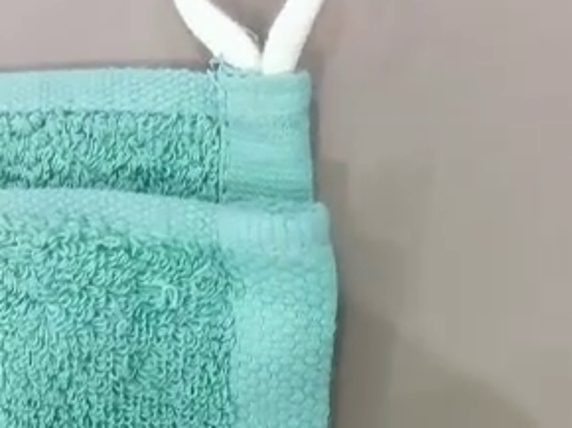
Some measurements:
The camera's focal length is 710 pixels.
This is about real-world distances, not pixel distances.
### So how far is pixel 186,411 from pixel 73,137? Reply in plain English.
As the crow flies, pixel 186,411 to pixel 73,137 is 0.055m.

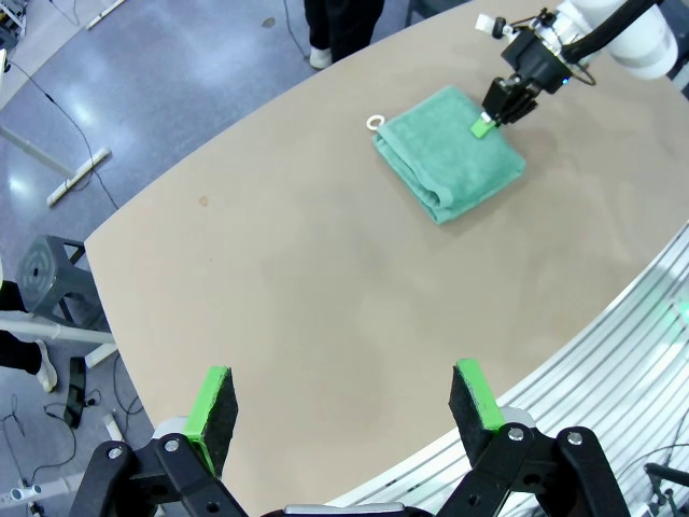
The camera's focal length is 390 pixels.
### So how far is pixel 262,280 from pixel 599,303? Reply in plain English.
As the crow flies, pixel 262,280 to pixel 599,303 is 0.504m.

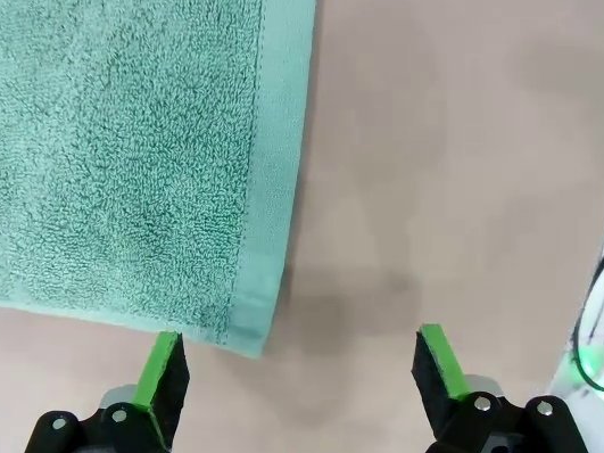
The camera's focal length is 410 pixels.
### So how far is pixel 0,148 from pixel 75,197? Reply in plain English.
As the crow flies, pixel 0,148 to pixel 75,197 is 0.042m.

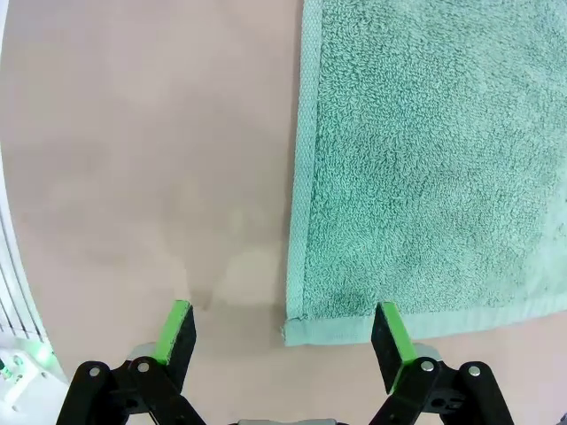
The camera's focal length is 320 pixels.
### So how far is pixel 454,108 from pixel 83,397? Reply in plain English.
As the crow flies, pixel 454,108 to pixel 83,397 is 0.177m.

